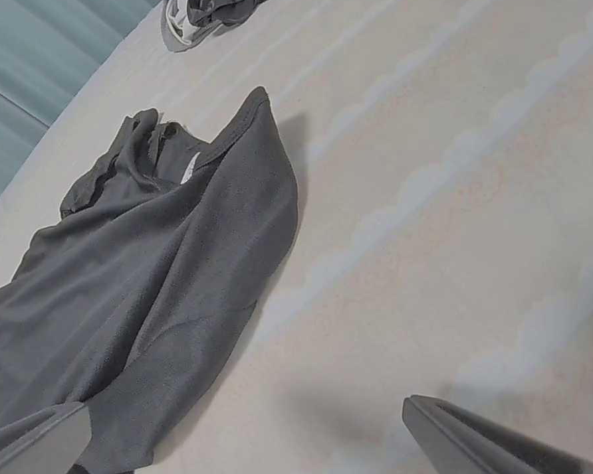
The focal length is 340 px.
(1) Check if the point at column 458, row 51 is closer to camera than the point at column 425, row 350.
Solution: no
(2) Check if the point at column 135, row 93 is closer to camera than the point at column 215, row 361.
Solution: no
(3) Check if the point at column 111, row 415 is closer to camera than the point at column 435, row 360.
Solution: no
